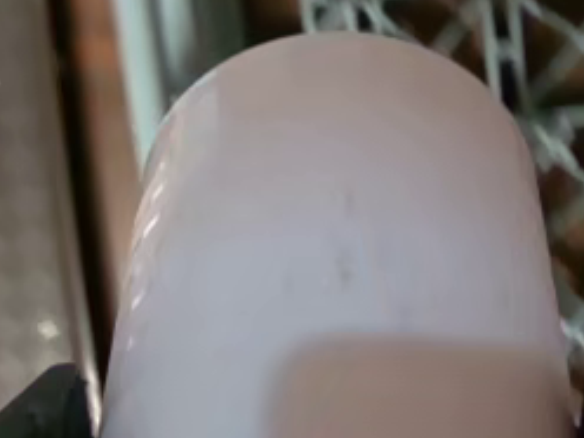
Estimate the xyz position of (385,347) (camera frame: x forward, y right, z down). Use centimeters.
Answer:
(8.4, 1.0, 1.4)

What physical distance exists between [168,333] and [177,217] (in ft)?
0.057

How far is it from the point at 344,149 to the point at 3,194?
0.249m

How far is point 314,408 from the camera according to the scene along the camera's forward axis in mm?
81

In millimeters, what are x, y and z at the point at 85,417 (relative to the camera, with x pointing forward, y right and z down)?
(98, -25, 24)

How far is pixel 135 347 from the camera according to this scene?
97 millimetres

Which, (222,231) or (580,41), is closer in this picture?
(222,231)

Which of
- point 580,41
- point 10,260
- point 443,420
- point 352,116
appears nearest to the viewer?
point 443,420

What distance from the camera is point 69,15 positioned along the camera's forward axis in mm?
302

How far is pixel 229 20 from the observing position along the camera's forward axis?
270 millimetres

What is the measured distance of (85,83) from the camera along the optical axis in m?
0.307

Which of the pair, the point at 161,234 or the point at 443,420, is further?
the point at 161,234

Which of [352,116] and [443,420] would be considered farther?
[352,116]

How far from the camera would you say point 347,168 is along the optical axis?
9.9 cm

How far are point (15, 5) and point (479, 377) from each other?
10.69 inches

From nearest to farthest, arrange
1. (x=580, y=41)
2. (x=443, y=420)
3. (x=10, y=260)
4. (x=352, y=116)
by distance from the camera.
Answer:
(x=443, y=420), (x=352, y=116), (x=580, y=41), (x=10, y=260)

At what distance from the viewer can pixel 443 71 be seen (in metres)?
0.119

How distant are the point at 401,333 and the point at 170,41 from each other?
150 mm

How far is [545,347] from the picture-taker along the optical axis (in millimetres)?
95

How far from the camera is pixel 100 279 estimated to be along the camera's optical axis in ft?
1.061

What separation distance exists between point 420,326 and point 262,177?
0.095ft

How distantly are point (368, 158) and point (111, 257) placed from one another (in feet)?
0.779

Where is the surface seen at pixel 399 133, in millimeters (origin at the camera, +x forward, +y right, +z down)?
(104, 15, -12)
